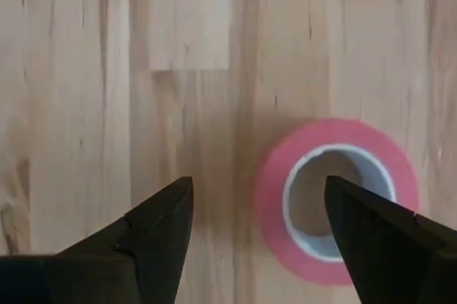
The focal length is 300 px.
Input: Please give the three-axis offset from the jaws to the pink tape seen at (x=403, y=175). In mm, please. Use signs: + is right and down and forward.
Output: 53, -1, 6
